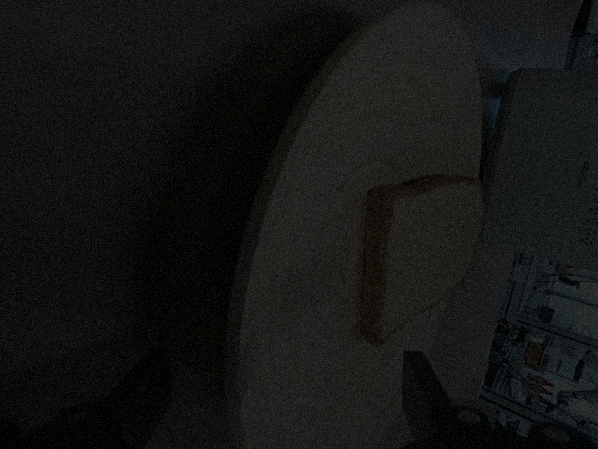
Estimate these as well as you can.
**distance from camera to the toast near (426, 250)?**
11.1 inches, roughly.

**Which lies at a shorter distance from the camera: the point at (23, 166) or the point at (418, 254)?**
The point at (23, 166) is closer to the camera.

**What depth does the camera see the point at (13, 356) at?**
The camera is 4.8 inches from the point at (13, 356).

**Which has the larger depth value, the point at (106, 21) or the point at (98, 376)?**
The point at (98, 376).

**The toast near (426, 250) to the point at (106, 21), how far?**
Somewhere around 9.2 inches.

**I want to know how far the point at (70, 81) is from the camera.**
Maybe 4.6 inches.

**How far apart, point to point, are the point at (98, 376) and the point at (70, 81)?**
About 4.0 inches apart.

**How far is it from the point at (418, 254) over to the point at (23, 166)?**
About 9.1 inches.

